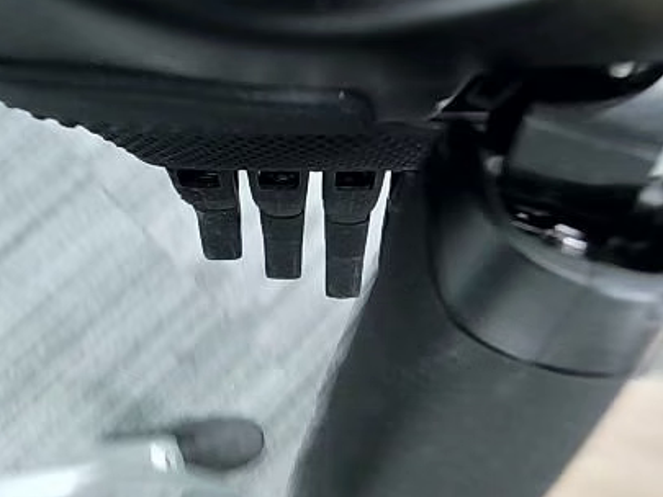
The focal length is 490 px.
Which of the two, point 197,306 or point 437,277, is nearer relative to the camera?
point 437,277

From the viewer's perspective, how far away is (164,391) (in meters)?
0.58

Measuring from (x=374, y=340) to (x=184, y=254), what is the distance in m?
0.57

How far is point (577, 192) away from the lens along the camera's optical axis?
0.203 ft

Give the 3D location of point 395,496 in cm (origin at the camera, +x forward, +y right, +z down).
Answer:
(8.4, 1.1, 4.2)

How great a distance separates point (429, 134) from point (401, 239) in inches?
0.66

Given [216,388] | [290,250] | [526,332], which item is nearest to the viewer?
[526,332]

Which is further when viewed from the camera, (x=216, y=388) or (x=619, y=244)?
(x=216, y=388)

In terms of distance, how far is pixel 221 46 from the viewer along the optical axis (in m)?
0.05

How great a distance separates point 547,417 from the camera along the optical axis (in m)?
0.06

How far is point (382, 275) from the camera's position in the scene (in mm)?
72

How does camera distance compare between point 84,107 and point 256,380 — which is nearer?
point 84,107

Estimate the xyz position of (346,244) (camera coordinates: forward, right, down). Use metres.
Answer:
(0.168, 0.005, -0.001)

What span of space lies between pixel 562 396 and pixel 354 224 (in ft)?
0.33

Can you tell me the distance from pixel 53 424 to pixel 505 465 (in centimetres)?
60.4

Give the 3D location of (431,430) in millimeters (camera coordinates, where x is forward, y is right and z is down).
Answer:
(71, 14, 26)

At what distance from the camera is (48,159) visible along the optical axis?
1.895 ft

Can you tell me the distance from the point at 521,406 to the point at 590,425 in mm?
11

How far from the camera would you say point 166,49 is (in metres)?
0.05

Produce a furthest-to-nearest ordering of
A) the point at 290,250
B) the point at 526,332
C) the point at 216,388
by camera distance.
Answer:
the point at 216,388, the point at 290,250, the point at 526,332

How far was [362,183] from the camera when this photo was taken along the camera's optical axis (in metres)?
0.12

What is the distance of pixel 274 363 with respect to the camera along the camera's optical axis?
629mm
